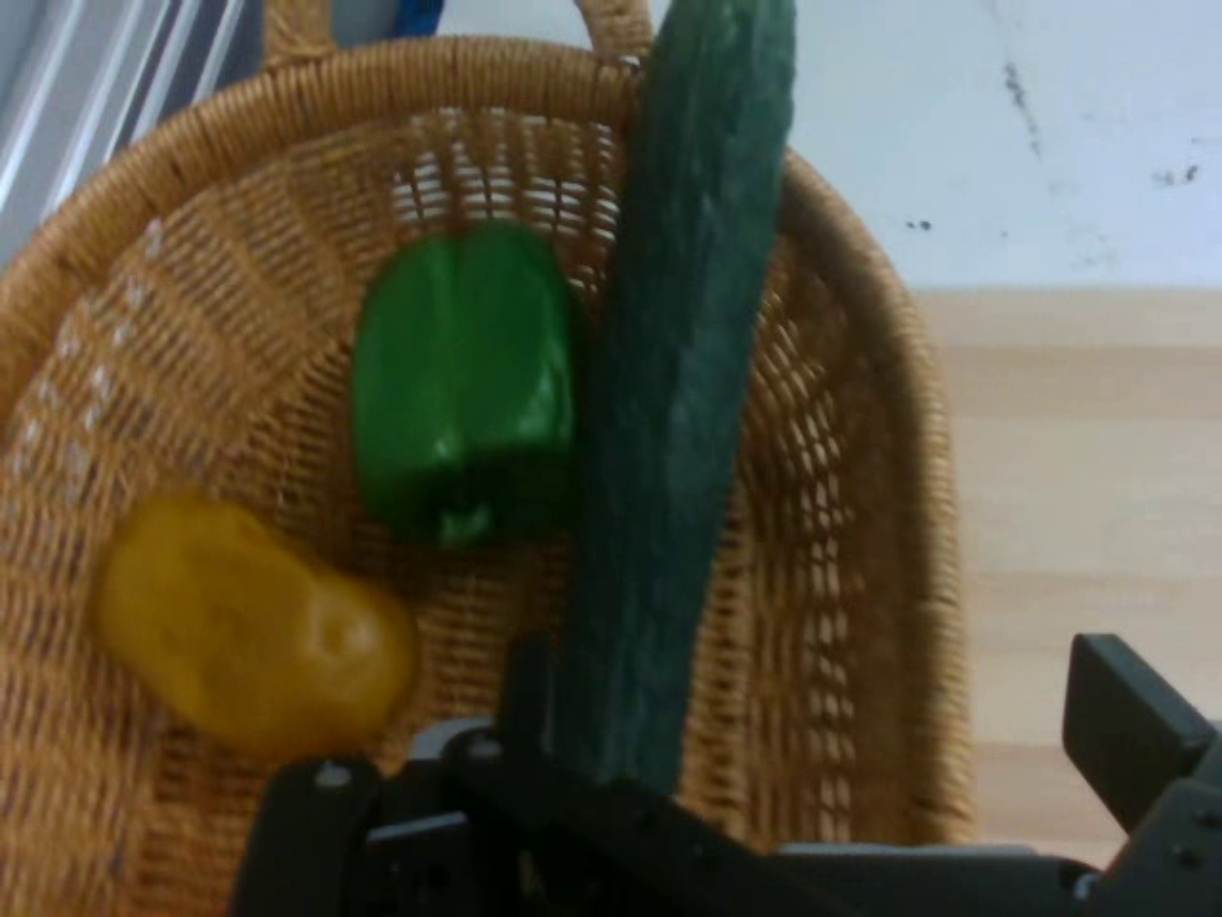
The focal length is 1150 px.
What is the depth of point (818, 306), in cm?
30.5
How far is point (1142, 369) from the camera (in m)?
0.346
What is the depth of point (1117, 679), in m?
0.150
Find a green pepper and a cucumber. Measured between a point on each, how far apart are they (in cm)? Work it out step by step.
Green pepper: pixel (466, 384), depth ≈ 28.8 cm
Cucumber: pixel (680, 384), depth ≈ 26.0 cm
Offset across the image ≈ 5.2 cm
Depth offset = 28.8 − 26.0 = 2.8 cm
Distance = √(offset across the image² + depth offset²) = √(5.2² + 2.8²) = 5.9 cm
